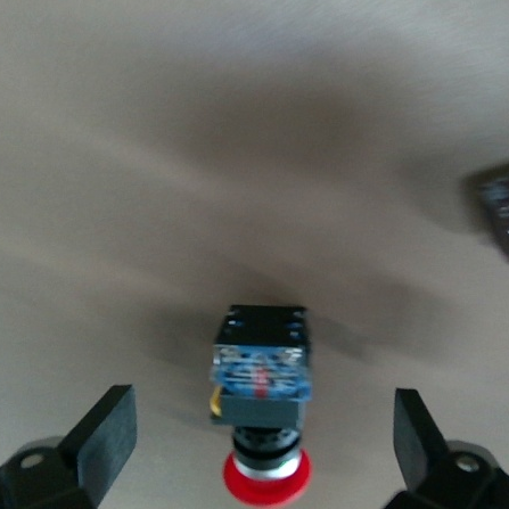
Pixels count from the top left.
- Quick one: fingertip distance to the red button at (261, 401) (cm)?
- 0.6 cm
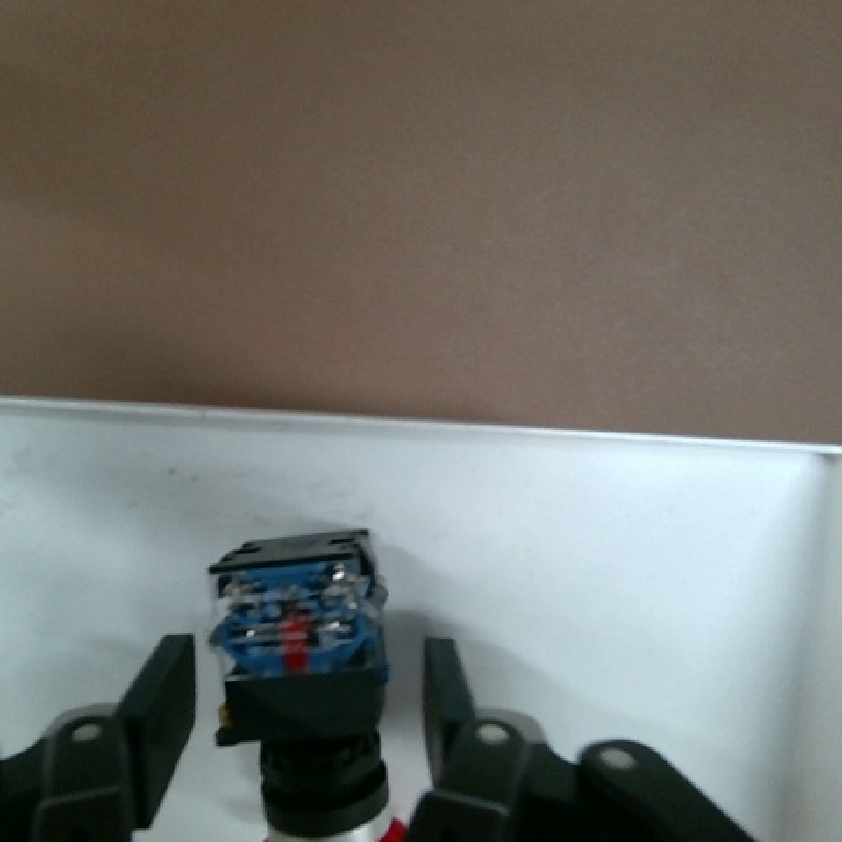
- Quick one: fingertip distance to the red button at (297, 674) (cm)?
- 1.0 cm
